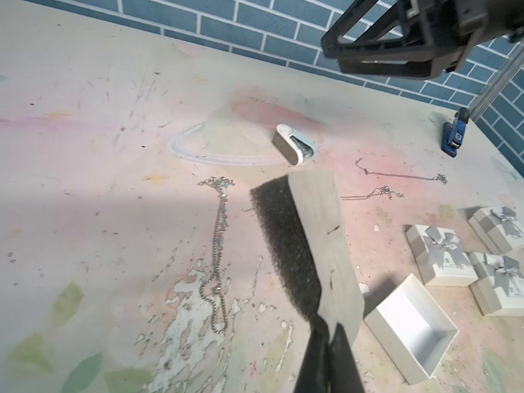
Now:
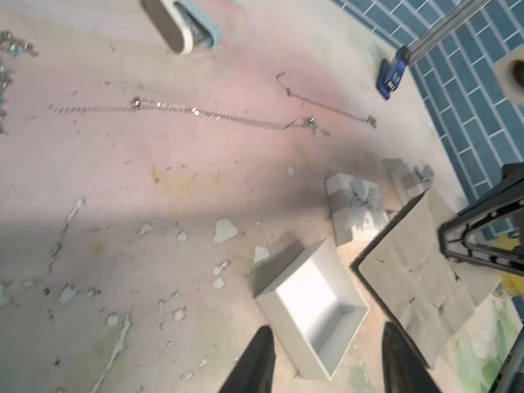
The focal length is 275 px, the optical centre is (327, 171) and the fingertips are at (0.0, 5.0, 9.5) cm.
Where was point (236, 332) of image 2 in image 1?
[354, 341]
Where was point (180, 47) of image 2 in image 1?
[295, 161]
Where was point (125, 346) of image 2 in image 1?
[292, 340]
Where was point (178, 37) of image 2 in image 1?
[294, 156]
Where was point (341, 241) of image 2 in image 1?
[427, 279]
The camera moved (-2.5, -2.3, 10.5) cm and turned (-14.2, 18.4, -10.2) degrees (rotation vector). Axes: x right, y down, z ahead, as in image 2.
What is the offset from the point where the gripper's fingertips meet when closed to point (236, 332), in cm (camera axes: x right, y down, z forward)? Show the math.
Match in image 1: (354, 341)
Lens distortion: small
With the camera's turn undone = (354, 341) rotated by (14.2, -18.4, 10.2) degrees = (244, 256)
Parallax in y = 256 - 332 = -76 px
Pixels from centre = 256 - 171 = 85 px
Depth = (focal length * move down - pixels from centre * move ahead) / parallax = (275 * (-2.3) - 85 * 10.5) / (-76) = (-632.5 - 892.5) / (-76) = -1525 / (-76) = 20.1 cm
Right of the camera ~ -6.6 cm
Down from the camera ~ 11.0 cm
From the fingertips = (right, down, depth) - fingertips = (-6.6, 11.0, 20.1) - (0.0, 5.0, 9.5) = (-6.6, 6.0, 10.6) cm
Would closing now pinch that exact spot? no
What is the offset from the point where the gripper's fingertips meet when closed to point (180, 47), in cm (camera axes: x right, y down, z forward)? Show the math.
Match in image 1: (295, 161)
Lens distortion: small
With the camera's turn undone = (295, 161) rotated by (14.2, -18.4, 10.2) degrees = (204, 71)
Parallax in x = 204 - 180 = 24 px
Pixels from centre = 204 - 327 = -123 px
Depth = (focal length * move right - pixels from centre * move ahead) / parallax = (275 * (-2.5) - (-123) * 10.5) / 24 = (-687.5 - (-1291.5)) / 24 = 604 / 24 = 25.2 cm
Right of the camera ~ -13.6 cm
Down from the camera ~ -10.7 cm
From the fingertips = (right, down, depth) - fingertips = (-13.6, -10.7, 25.2) - (0.0, 5.0, 9.5) = (-13.6, -15.7, 15.7) cm
Would closing now pinch that exact spot? no
